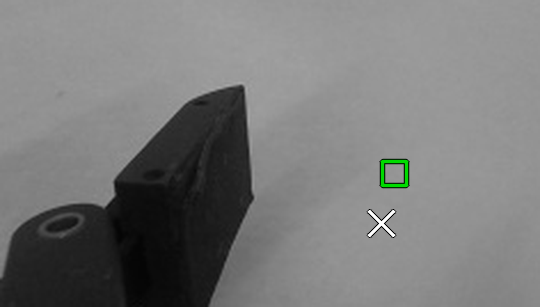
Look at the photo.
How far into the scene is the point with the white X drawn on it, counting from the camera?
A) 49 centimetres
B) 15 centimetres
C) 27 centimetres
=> B
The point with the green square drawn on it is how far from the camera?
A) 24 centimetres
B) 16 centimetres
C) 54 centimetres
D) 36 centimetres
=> B
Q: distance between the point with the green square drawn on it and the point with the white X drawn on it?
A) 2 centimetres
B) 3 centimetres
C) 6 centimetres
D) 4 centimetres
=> A
